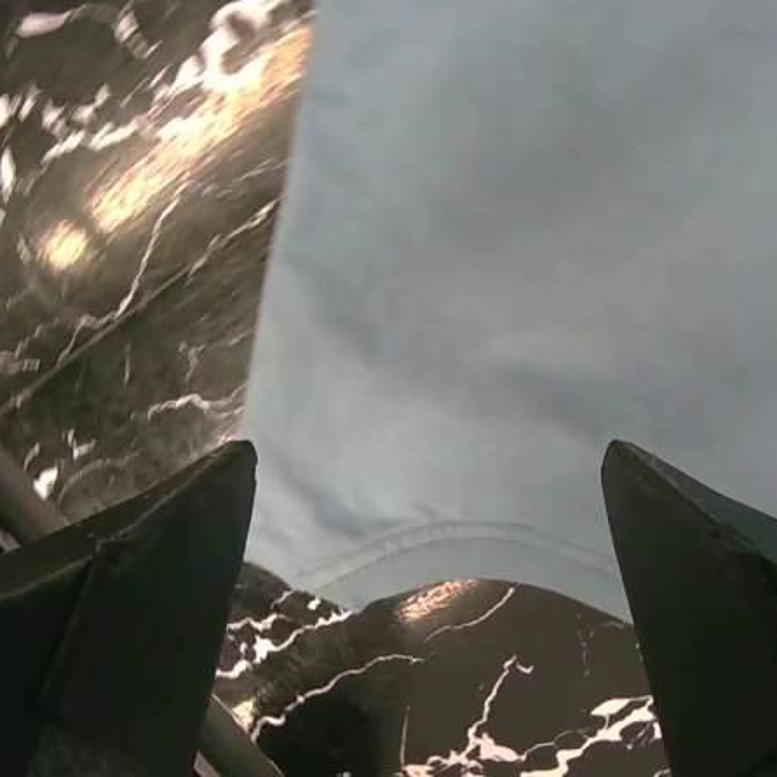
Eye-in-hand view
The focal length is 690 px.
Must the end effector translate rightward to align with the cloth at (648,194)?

yep

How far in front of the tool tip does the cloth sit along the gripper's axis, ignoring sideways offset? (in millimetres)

Looking down the gripper's axis, the fingertips are behind the cloth by 121 millimetres.

